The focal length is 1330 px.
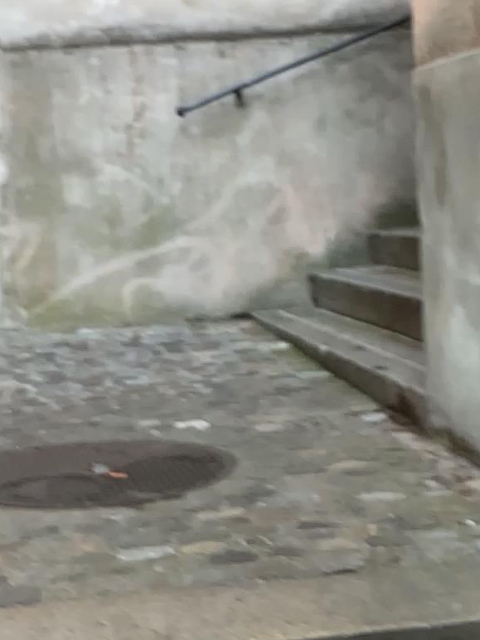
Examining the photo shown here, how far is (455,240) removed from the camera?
324cm

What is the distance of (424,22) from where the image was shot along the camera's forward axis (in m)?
3.27

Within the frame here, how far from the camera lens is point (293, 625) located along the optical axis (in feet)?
7.32

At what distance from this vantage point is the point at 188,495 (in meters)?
2.99

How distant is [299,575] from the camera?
2442 mm

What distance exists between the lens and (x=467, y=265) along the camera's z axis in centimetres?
317

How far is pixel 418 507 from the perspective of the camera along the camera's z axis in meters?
2.82

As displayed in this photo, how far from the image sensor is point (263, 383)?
166 inches

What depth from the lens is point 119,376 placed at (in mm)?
4486
